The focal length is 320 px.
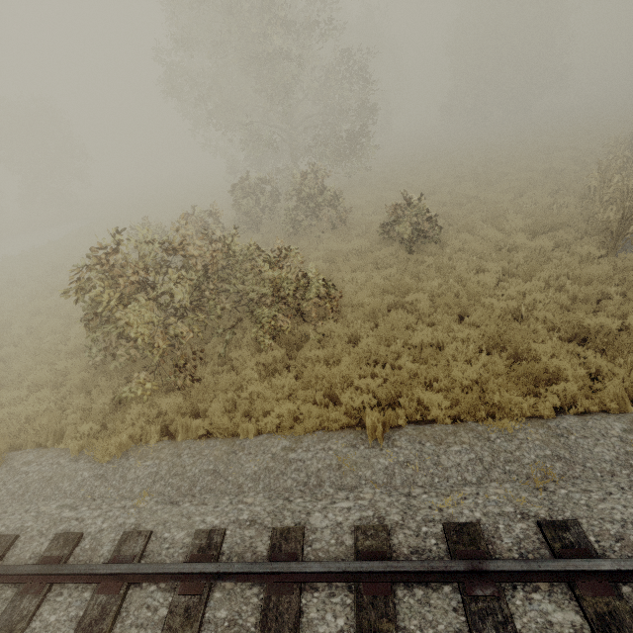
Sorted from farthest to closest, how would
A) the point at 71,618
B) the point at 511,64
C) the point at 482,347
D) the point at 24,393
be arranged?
the point at 511,64 > the point at 24,393 > the point at 482,347 > the point at 71,618

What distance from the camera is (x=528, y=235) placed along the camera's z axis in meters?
11.0

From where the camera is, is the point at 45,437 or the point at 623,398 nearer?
the point at 623,398

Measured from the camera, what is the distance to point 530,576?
3172 millimetres

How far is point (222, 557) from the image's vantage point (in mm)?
3850

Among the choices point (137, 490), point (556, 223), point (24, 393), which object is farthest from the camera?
point (556, 223)

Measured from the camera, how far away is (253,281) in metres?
7.80

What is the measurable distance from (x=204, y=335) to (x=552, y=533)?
7922 mm

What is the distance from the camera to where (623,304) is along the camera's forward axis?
6.81 metres

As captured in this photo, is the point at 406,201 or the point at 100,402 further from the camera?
the point at 406,201

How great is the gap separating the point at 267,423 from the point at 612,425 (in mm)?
5417

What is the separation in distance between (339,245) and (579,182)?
12.4 metres

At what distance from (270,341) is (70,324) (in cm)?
807

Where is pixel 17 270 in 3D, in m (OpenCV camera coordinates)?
(-17.80, -2.74, 18.83)

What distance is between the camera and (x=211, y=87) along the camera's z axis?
20.4 meters

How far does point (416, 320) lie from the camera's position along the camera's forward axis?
800cm

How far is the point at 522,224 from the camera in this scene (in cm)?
1123

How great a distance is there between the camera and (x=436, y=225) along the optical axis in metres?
10.8

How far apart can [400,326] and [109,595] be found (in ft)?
22.2

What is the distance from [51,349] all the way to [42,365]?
992mm

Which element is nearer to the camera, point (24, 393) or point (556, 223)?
point (24, 393)

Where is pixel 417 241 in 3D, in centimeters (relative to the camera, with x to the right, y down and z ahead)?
(369, -272, 1152)
